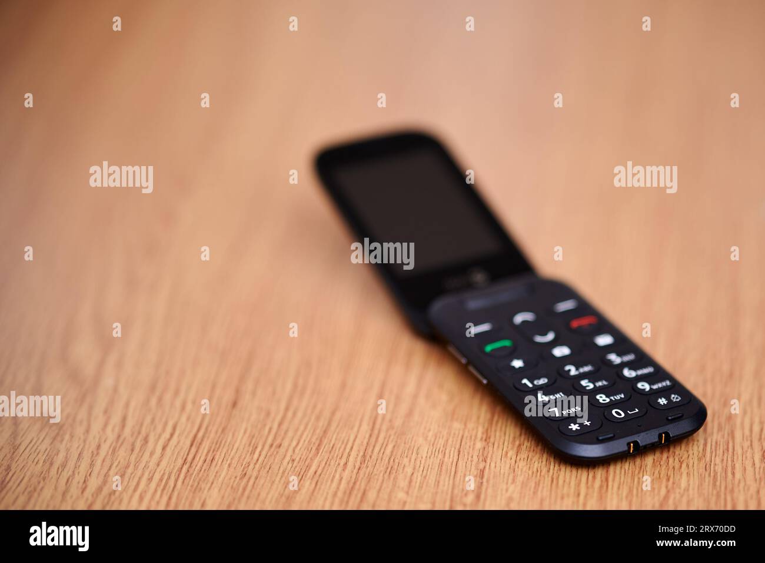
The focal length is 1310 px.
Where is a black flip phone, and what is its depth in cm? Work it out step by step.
Position in the image: (504, 303)
Edges: (332, 147), (662, 444)
Apparent span = √((662 - 332)² + (444 - 147)²) = 444 px
Actual span ≈ 16.0 cm
Depth = focal length × actual span / apparent span = 1310 × 16.0 / 444 = 47.2 cm
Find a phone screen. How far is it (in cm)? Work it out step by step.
Position in the image: (419, 217)
Edges: (343, 145), (486, 282)
Apparent span = √((486 - 343)² + (282 - 145)²) = 198 px
Actual span ≈ 7.9 cm
Depth = focal length × actual span / apparent span = 1310 × 7.9 / 198 = 52.3 cm
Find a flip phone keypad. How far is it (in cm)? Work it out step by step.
Position in the image: (579, 367)
Edges: (494, 329), (680, 414)
Apparent span = √((680 - 494)² + (414 - 329)²) = 205 px
Actual span ≈ 6.8 cm
Depth = focal length × actual span / apparent span = 1310 × 6.8 / 205 = 43.5 cm
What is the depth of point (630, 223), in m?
0.550
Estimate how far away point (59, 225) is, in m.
0.552
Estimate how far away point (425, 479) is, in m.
0.411
